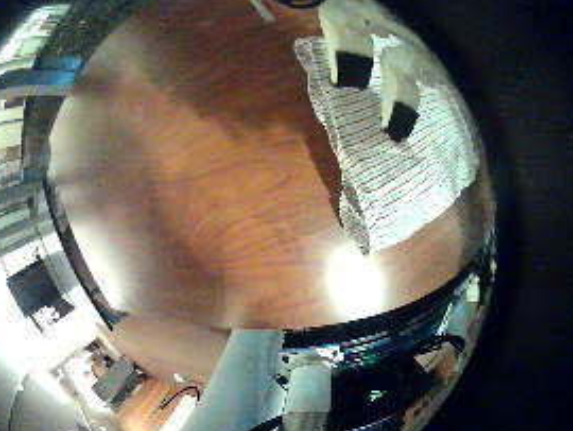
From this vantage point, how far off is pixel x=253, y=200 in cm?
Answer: 15.5
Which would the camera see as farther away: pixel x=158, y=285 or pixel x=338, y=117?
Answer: pixel x=158, y=285
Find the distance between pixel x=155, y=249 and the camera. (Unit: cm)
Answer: 16.7
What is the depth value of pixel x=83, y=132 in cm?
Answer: 10.7
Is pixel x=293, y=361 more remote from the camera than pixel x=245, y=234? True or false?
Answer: True
